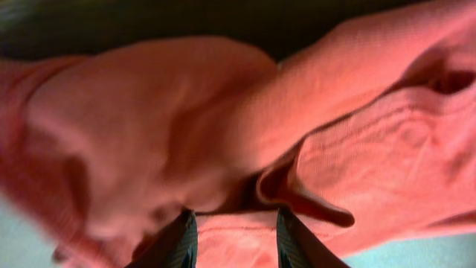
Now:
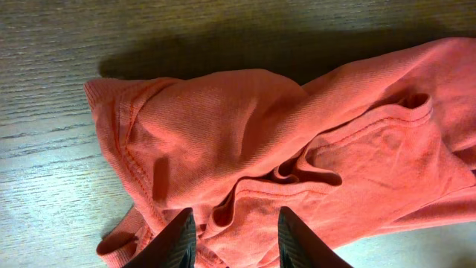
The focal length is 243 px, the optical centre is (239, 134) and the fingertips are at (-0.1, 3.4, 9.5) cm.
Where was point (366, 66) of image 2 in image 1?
[377, 22]
